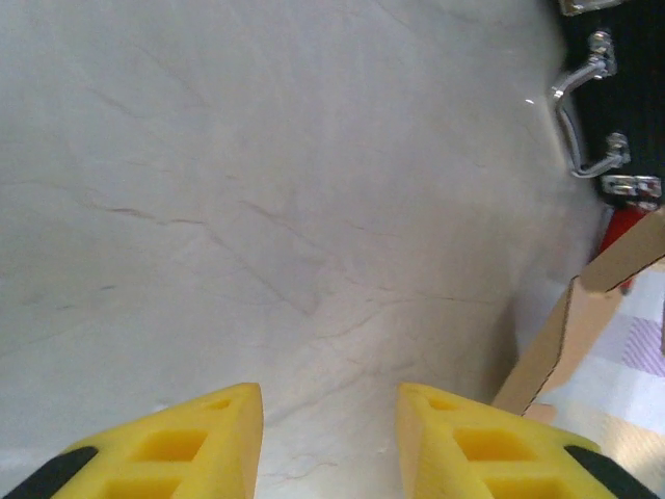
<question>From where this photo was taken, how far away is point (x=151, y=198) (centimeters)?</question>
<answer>About 11.8 cm.</answer>
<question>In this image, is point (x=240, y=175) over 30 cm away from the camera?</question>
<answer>No.</answer>
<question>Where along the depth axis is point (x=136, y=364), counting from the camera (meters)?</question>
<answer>0.124 m or so.</answer>
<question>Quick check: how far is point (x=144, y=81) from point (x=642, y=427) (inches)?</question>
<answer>The distance is about 33.3 in.</answer>
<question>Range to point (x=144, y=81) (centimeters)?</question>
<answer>The depth is 11.1 cm.</answer>
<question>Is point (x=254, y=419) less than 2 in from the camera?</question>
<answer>No.</answer>
